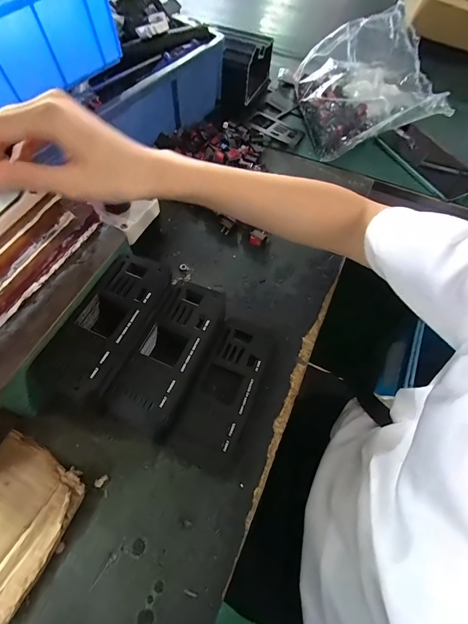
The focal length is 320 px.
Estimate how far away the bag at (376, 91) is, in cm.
51.4
